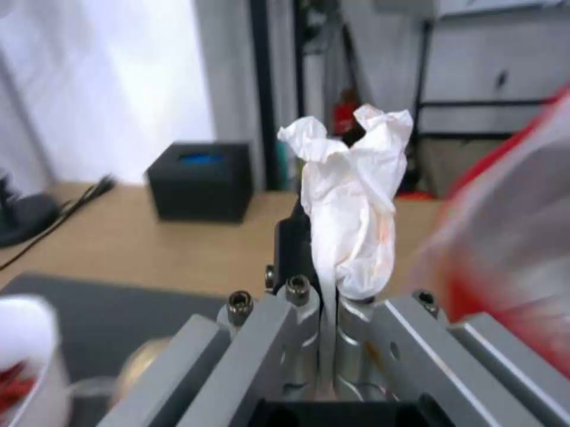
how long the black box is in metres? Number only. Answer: 0.22
